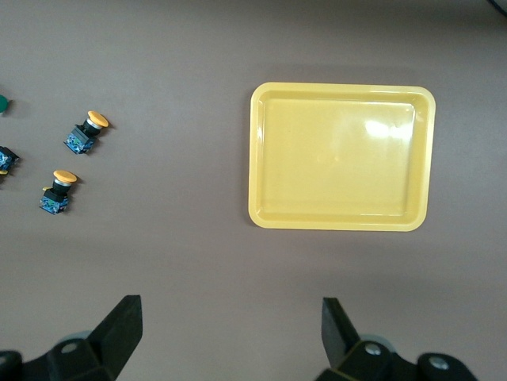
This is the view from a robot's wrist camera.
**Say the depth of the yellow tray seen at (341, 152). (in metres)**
It's about 0.585 m away.

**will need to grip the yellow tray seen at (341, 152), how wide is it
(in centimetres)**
33.3 cm

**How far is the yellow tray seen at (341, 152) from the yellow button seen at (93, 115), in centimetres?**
Roughly 46.4 cm in a straight line.

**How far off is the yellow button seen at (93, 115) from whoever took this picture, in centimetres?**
Approximately 55.5 cm.

